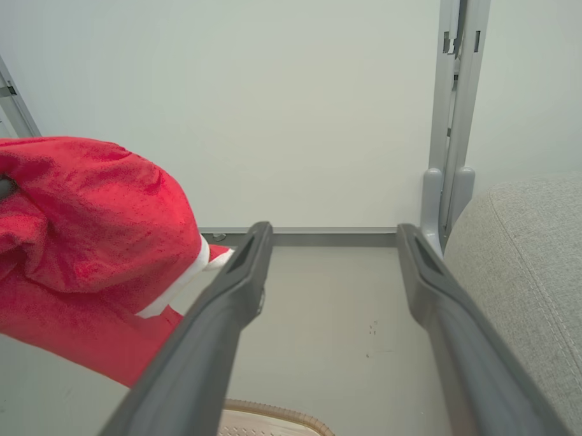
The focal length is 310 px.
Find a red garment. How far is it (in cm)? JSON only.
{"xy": [72, 253], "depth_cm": 18.5}
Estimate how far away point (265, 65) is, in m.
0.618
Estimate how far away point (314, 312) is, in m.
0.672
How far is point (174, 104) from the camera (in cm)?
68.3
